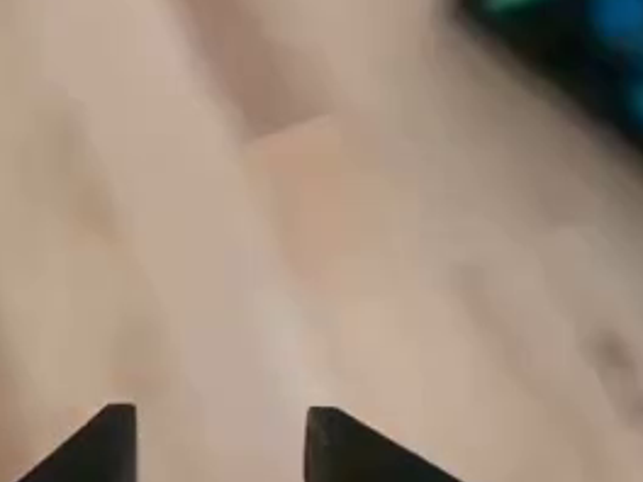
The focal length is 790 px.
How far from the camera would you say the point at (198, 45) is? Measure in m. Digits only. 0.28
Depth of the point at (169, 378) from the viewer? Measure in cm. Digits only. 24
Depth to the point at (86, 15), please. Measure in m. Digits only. 0.28
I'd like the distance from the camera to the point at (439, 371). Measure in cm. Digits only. 25
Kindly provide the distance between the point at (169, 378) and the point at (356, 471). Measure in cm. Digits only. 16
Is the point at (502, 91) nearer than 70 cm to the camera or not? Yes.
